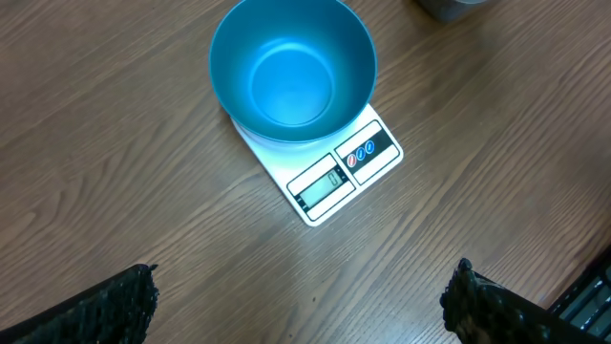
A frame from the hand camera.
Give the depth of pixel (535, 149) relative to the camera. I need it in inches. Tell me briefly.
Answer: In camera coordinates, pixel (535, 149) has a depth of 16.5 inches.
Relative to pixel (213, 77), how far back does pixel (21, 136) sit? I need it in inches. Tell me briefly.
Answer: Pixel (21, 136) is farther from the camera than pixel (213, 77) by 3.1 inches.
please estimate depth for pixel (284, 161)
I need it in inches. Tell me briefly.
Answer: The camera sees pixel (284, 161) at a depth of 14.6 inches.
